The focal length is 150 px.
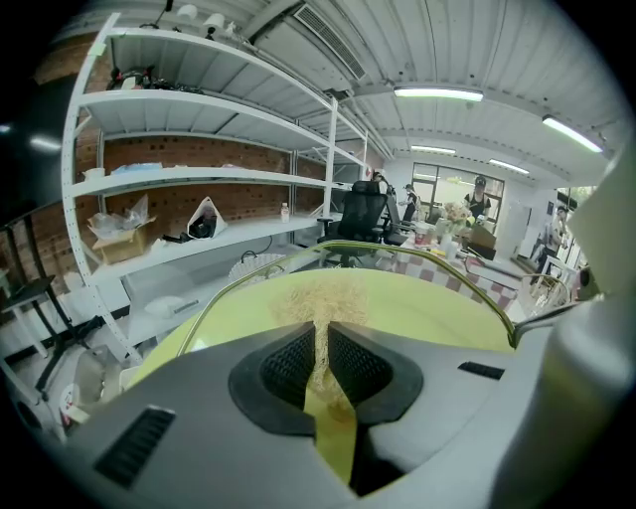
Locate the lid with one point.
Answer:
(438, 277)

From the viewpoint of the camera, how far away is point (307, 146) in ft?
5.120

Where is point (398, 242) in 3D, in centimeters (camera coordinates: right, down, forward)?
(97.1, -8.2, 169.8)

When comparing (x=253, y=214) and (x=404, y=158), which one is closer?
(x=253, y=214)

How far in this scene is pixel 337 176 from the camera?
2.603m

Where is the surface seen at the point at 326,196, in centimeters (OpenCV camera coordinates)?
(8.3, -60.1, 165.9)

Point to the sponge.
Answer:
[321, 303]

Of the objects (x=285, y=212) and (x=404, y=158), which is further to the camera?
(x=404, y=158)

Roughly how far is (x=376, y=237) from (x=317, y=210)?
2.524 ft

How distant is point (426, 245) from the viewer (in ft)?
2.872

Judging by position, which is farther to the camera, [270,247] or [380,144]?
[380,144]

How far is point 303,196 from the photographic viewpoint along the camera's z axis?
2.260 metres

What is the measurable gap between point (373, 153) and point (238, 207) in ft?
15.546

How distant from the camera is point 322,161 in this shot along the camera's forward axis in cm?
232.2

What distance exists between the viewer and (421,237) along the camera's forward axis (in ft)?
2.836

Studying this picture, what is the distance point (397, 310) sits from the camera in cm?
20.7

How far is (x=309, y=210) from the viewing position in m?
2.478

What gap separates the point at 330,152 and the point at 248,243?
1374 mm

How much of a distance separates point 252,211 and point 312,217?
2.372ft
